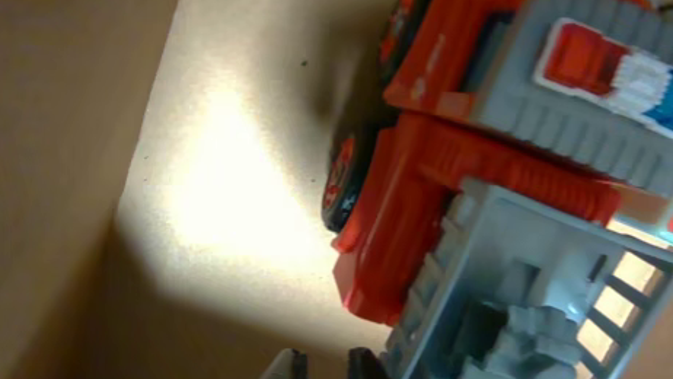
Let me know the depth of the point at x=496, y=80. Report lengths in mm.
about 80 mm

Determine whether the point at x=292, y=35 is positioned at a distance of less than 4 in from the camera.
nope

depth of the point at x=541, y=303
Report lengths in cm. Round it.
about 9 cm

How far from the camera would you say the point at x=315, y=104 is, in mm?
about 146 mm

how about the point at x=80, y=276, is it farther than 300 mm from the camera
nope

